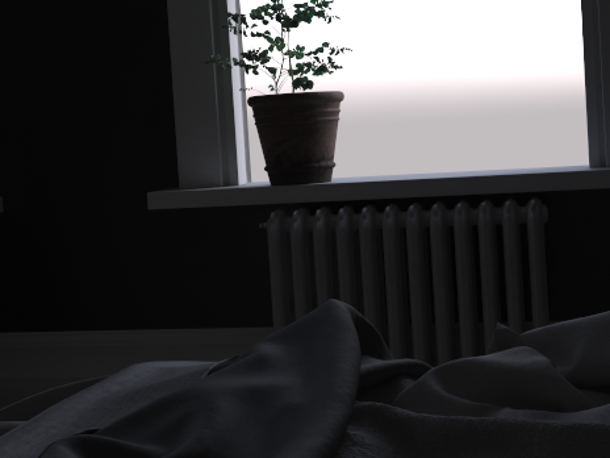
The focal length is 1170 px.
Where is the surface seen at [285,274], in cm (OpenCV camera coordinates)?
(-7, 17, 444)

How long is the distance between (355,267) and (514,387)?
2.70 metres

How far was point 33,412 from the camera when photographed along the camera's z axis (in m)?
2.04

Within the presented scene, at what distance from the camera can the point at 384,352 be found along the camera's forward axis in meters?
2.10

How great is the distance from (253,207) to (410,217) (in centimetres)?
80

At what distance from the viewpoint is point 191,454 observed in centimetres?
140

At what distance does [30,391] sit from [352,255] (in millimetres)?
1607

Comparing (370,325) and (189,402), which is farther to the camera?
(370,325)

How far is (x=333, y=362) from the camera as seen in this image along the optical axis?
1706mm

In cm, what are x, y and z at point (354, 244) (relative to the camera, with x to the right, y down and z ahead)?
(19, 6, 444)

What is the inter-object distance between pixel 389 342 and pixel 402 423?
2.68 m

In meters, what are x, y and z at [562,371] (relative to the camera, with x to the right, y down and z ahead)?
(0.39, 0.22, 1.77)

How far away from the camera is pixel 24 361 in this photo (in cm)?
504

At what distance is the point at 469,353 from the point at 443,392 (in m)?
2.53

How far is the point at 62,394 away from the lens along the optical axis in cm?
204

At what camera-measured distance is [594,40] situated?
13.9 feet

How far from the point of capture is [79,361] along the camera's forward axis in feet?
16.3

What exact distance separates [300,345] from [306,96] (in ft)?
8.35

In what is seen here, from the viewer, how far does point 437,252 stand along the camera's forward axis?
13.7 feet
